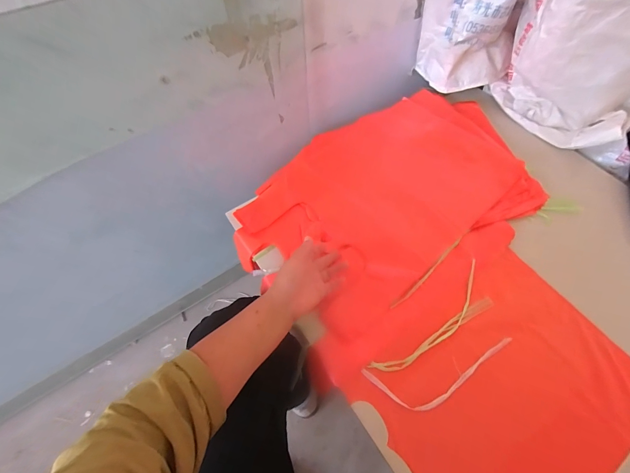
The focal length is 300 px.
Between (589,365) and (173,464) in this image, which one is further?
(589,365)

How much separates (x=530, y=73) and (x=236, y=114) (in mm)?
667

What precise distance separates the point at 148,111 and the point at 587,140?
0.92 m

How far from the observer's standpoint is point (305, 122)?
27.45 inches

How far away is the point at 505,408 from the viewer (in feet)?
1.53

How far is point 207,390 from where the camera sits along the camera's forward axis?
34.6 cm

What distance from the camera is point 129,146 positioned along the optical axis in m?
0.58

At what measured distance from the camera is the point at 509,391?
478 mm

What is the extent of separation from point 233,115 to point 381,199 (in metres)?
0.36

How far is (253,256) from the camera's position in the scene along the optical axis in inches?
23.28

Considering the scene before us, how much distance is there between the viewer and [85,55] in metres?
0.42

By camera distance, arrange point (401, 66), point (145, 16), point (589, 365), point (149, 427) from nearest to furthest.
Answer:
point (149, 427)
point (145, 16)
point (589, 365)
point (401, 66)

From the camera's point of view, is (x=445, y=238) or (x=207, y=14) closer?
(x=207, y=14)

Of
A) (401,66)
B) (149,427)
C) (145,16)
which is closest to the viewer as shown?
(149,427)

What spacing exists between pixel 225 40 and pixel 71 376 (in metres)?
0.98

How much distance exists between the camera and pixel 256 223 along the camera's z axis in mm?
613

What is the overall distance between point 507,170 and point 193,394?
699 millimetres

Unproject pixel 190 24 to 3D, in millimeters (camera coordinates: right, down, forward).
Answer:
(-187, -317, 444)

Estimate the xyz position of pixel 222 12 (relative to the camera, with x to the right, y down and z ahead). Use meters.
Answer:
(-0.139, -0.335, 0.444)

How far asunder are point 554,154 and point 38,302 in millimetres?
1549

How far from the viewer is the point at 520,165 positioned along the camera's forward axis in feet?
2.10

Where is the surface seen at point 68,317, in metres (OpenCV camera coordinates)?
(-0.880, 0.288, 1.056)

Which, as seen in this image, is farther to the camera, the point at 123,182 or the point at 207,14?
the point at 123,182
